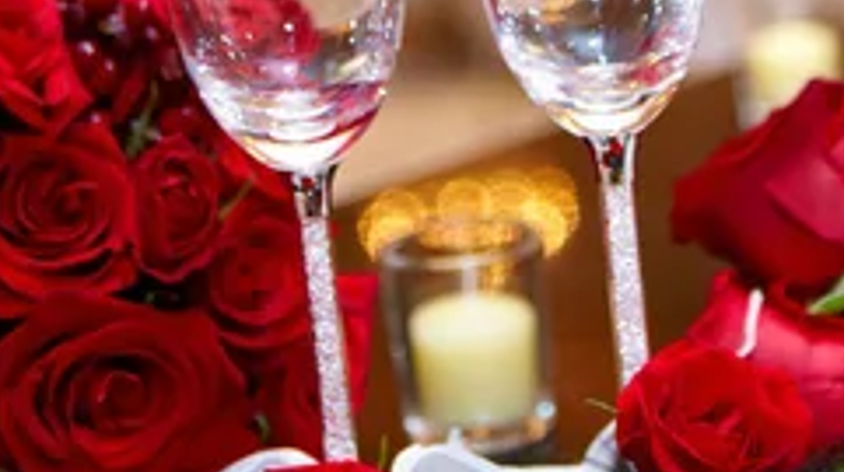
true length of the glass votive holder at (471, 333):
7.7 cm
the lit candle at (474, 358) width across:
3.9 cm
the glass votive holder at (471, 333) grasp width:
5.0 cm
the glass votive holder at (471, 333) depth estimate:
117.6 cm
